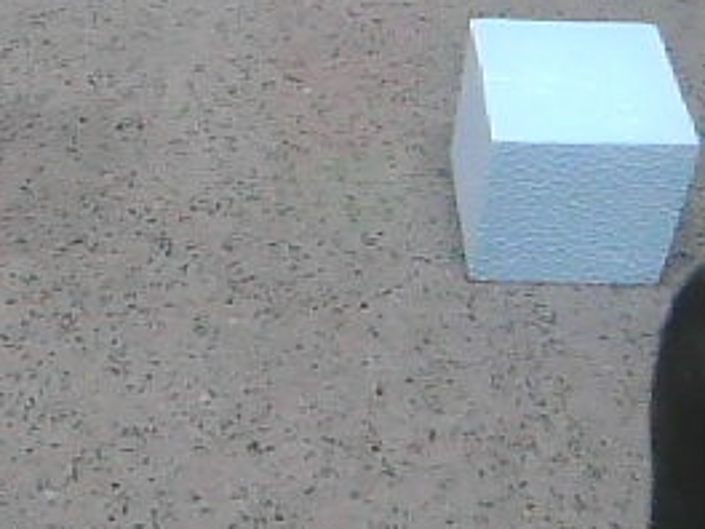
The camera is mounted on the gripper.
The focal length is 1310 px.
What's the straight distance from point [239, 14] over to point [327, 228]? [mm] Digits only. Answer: 123
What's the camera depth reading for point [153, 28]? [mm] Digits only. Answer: 500
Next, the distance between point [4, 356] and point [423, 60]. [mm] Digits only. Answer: 202
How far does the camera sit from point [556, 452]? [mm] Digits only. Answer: 373
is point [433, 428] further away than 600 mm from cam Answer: no
